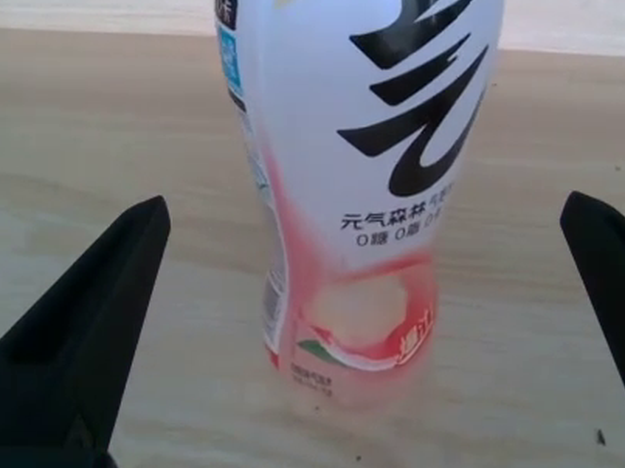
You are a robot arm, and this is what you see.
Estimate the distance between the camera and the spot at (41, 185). In this image, the depth of the spot at (41, 185) is roughly 0.291 m.
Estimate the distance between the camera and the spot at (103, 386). In this image, the depth of the spot at (103, 386) is roughly 0.082 m.
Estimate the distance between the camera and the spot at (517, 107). In this image, the depth of the spot at (517, 107) is roughly 0.331 m.
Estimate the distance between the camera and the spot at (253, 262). In this image, the depth of the spot at (253, 262) is roughly 0.244 m.
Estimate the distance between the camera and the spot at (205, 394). In this image, the depth of the spot at (205, 394) is roughly 0.198 m.
